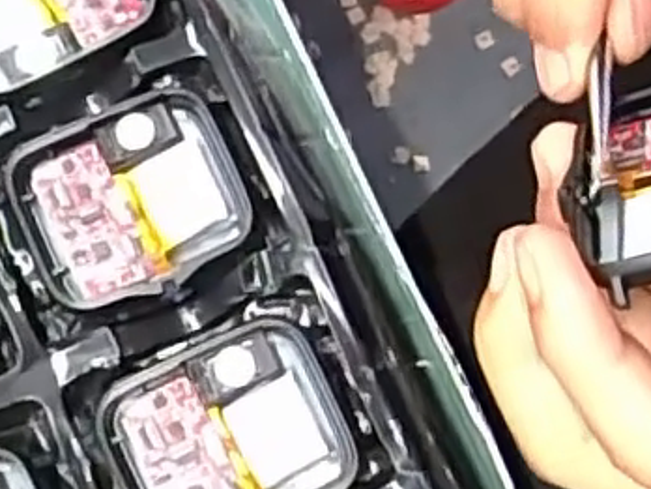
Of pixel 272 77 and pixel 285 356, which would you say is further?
pixel 272 77

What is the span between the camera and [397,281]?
27.3 centimetres

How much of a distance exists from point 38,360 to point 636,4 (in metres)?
0.13

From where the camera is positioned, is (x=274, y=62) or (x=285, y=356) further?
(x=274, y=62)

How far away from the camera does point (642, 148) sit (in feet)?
0.67

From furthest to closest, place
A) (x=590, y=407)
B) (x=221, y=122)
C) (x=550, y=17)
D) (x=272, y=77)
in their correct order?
1. (x=272, y=77)
2. (x=221, y=122)
3. (x=550, y=17)
4. (x=590, y=407)

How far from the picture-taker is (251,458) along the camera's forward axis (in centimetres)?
21.0

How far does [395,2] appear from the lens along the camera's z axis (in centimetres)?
107.5

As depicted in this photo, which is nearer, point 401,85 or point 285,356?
point 285,356

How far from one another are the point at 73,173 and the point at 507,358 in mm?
93

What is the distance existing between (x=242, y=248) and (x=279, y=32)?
9.5 cm

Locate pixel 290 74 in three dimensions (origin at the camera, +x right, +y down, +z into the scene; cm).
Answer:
(-0.9, -4.3, 28.9)

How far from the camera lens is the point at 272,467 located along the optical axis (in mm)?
209

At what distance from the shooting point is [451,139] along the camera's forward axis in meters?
1.03

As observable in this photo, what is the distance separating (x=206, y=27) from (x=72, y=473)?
9.3cm

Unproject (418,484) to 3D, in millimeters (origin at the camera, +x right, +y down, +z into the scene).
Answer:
(17, 44, 203)

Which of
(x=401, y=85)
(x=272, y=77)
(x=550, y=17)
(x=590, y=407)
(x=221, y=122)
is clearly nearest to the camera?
(x=590, y=407)

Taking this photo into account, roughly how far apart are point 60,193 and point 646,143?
113 mm

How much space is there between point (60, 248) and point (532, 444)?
101mm

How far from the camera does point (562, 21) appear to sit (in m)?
0.21

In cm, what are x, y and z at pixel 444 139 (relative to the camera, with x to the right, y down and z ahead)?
(11.0, -9.7, 103.3)

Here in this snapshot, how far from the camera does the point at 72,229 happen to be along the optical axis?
22.2cm

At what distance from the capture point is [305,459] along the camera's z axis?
209mm
